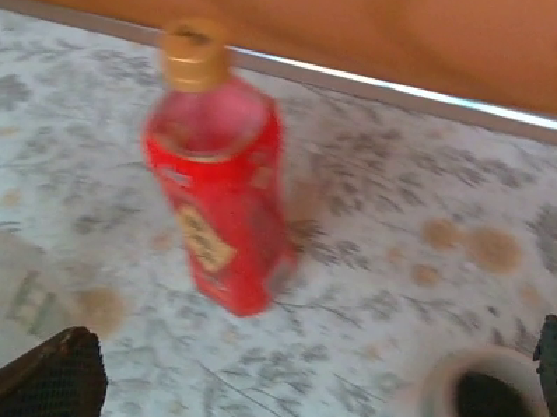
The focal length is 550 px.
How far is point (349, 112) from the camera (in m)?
0.498
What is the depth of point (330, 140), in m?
0.478
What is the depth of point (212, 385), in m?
0.352
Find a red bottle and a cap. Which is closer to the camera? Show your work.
Red bottle: pixel (213, 136), depth ≈ 24.9 cm
Cap: pixel (193, 42), depth ≈ 22.5 cm
Depths: 22.5 < 24.9
Closer: cap
